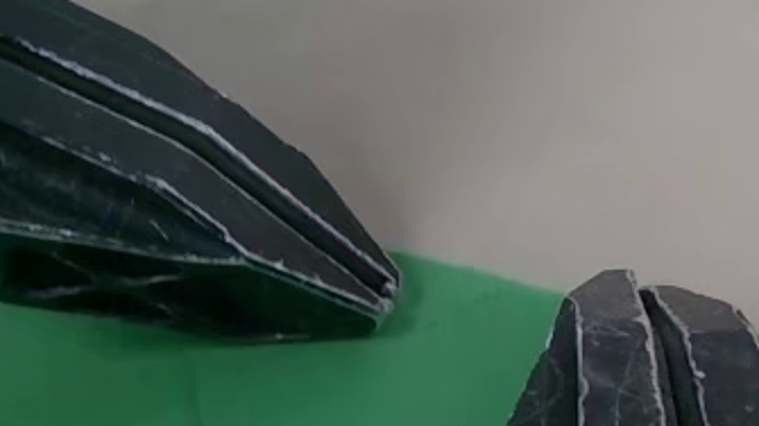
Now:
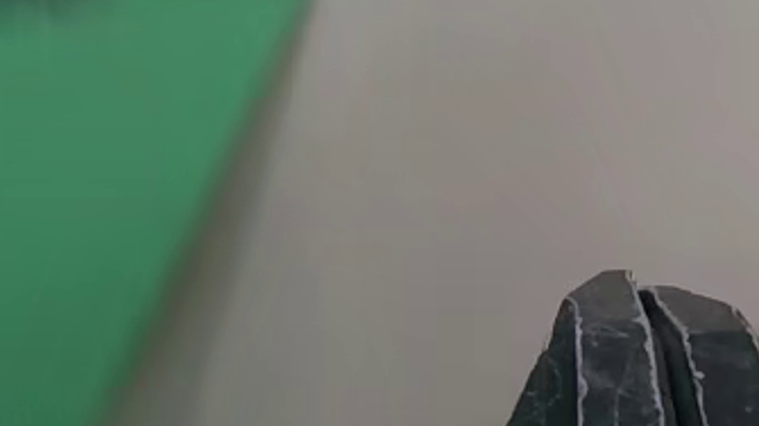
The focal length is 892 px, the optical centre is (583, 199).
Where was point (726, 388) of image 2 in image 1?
on the gripper
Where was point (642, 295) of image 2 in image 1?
on the gripper
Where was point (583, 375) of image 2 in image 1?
on the gripper
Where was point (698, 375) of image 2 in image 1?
on the gripper
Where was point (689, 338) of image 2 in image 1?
on the gripper
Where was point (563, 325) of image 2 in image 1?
on the gripper
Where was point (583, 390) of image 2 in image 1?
on the gripper
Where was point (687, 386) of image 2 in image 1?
on the gripper
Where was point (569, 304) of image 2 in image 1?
on the gripper
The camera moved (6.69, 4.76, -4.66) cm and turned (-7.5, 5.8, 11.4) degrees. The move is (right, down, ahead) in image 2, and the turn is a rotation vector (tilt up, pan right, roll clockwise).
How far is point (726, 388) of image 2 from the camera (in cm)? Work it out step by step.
In image 1: it moves with the camera, so can't triangulate
Estimated depth ≈ 6.9 cm
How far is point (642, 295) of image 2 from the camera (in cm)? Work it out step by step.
In image 1: it moves with the camera, so can't triangulate
Estimated depth ≈ 8.3 cm
